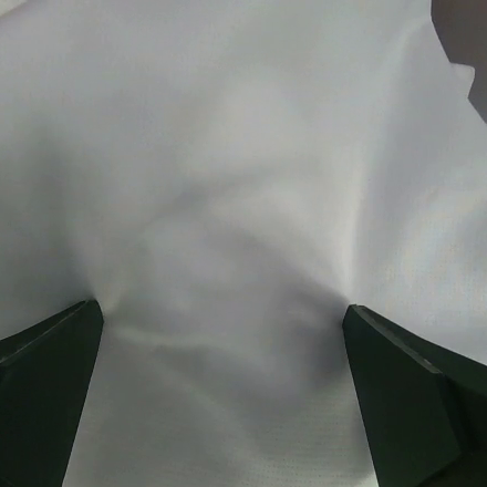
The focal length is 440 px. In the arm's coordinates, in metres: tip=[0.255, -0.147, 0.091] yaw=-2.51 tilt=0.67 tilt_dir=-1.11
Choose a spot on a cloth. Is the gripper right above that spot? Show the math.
Cloth: at (234, 171)
Spot straight below the gripper: (219, 317)
Offset right in the picture: about 0.004 m
Offset up in the picture: about 0.049 m
Picture right, in the arm's axes = (cos(yaw), sin(yaw)) = (cos(-2.51), sin(-2.51)) = (-0.807, -0.590)
Picture up, in the arm's axes = (-sin(yaw), cos(yaw)) = (0.590, -0.807)
Move = offset right * picture right + offset up * picture up = 0.004 * (-0.807, -0.590) + 0.049 * (0.590, -0.807) = (0.026, -0.042) m
Target = tip + move = (0.255, -0.147) + (0.026, -0.042) = (0.281, -0.189) m
Distance to move = sqrt(0.026^2 + (-0.042)^2) = 0.049 m
Lined up (within 0.02 m)? 0.049 >= 0.02, so no
